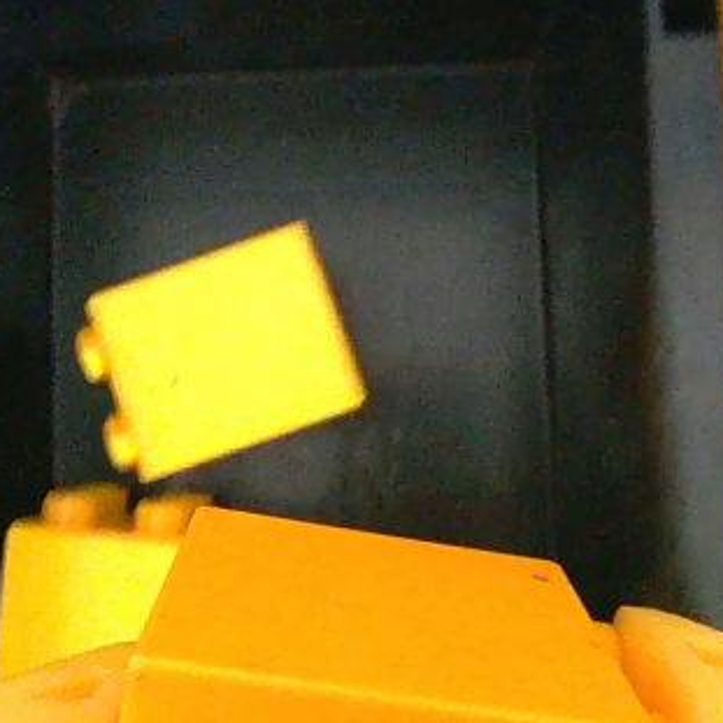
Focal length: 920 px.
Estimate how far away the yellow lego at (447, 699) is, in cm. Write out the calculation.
Actual size ~ 3.6 cm
Endpoints: (126, 699), (635, 699)
Size in the image = 635 - 126 = 509 px
Distance from the camera = focal length * actual size / size in the image = 920 * 3.6 / 509 = 6.5 cm
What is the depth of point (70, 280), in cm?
18.4
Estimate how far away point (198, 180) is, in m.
0.185
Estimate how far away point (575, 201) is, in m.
0.149
